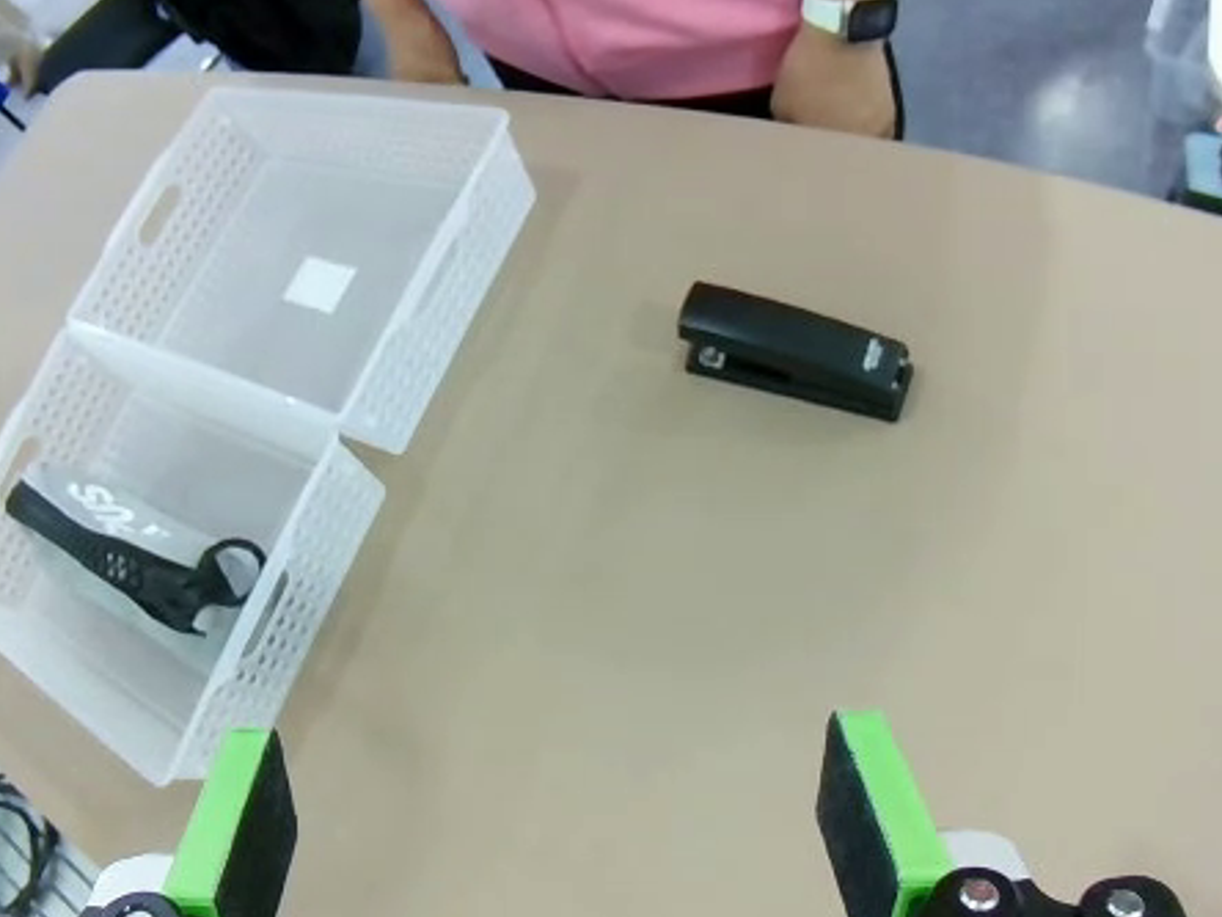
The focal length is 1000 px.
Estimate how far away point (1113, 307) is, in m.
0.453
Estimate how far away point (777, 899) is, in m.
0.415
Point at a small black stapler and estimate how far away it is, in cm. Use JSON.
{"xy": [755, 342], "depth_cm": 47.3}
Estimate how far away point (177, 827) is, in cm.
55.5
